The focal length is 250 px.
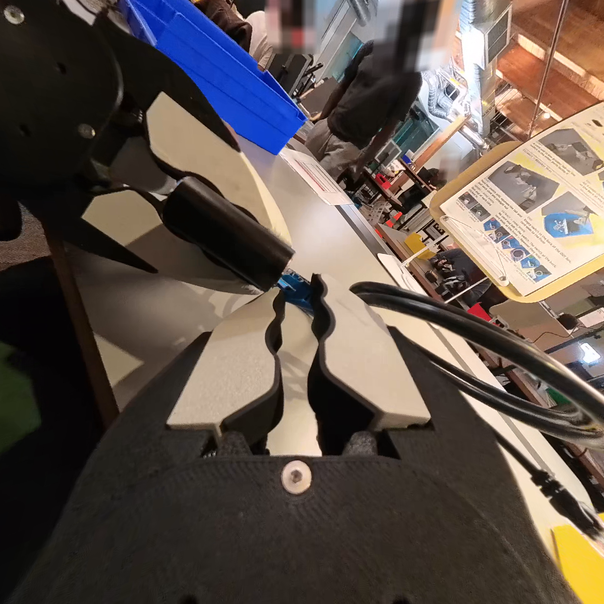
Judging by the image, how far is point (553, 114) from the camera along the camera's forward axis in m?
4.083

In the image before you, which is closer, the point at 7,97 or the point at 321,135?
the point at 7,97

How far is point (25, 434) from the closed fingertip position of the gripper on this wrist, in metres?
0.213

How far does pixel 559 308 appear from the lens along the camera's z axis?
2162 mm

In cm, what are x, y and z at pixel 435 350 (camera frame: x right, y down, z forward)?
(25.8, 9.3, 49.0)

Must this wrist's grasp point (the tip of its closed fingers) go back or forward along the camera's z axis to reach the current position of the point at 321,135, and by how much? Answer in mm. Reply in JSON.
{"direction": "forward", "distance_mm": 1526}

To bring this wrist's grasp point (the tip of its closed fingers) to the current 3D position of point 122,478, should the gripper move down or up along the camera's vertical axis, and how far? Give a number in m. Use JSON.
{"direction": "down", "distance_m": 0.046}

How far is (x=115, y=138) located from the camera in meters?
0.122

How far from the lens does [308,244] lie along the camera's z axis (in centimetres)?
41.0

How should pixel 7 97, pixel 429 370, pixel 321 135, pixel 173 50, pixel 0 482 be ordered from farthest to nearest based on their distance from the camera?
pixel 321 135 → pixel 173 50 → pixel 0 482 → pixel 7 97 → pixel 429 370

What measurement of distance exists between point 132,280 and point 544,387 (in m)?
2.519

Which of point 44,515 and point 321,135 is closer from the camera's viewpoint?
point 44,515

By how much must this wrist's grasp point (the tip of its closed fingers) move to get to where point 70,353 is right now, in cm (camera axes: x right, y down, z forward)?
(-20.0, 5.3, 7.6)

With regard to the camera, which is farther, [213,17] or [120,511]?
[213,17]

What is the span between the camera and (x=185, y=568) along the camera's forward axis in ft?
0.129

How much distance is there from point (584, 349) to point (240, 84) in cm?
238.5

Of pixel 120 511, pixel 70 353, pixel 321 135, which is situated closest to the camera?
pixel 120 511

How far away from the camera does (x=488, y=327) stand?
8.6 cm

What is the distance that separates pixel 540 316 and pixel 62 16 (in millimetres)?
2150

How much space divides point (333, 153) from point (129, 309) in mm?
1849

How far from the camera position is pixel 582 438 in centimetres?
9.1

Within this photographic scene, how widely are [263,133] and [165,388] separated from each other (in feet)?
1.978

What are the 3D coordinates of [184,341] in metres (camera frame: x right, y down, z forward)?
(-0.081, 0.028, 0.176)

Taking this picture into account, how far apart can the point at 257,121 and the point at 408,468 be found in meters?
0.614

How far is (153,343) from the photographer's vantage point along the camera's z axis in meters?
0.162

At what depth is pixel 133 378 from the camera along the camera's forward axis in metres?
0.143

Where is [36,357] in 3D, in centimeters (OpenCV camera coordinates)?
(-21.0, 4.4, 20.1)
